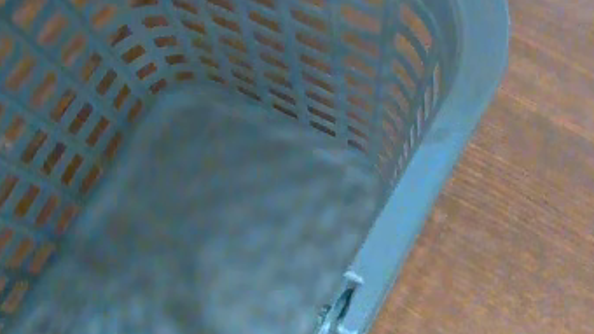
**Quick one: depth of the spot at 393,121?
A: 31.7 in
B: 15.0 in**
B

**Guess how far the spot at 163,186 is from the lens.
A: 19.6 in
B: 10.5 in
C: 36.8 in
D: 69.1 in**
A

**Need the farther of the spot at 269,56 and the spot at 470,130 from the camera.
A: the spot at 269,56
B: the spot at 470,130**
A

